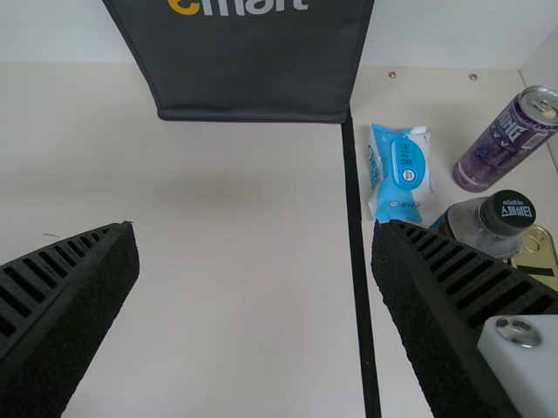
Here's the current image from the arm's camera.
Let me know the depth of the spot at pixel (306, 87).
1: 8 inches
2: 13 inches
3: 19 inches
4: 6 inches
3: 19 inches
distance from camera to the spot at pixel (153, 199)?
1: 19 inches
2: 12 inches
1: 19 inches
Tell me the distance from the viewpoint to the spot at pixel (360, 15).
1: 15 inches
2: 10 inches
1: 15 inches
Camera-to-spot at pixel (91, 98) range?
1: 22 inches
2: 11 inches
1: 22 inches
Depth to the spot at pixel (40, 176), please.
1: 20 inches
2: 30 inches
1: 20 inches
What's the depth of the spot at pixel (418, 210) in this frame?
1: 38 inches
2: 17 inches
2: 17 inches
